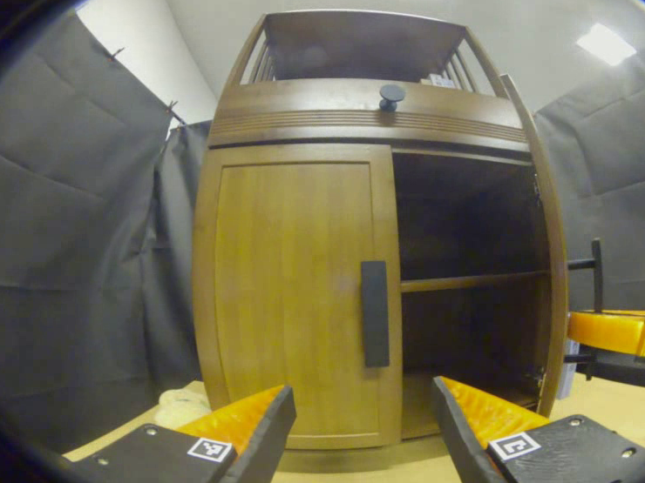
estimated 3D distance, the surface at (315,94) to the surface at (150,274):
35.6 inches
the surface at (444,137) ↔ the surface at (232,258) distance:
7.2 inches
depth at the surface at (444,137):
7.3 inches
the surface at (232,258)-the surface at (174,137) closer to camera:
the surface at (232,258)
the surface at (320,225) camera distance:
7.0 inches
Euclidean the surface at (320,225)–the surface at (174,137):
49.0 inches
measured depth of the surface at (150,274):
32.6 inches
camera range to the surface at (458,128):
7.3 inches
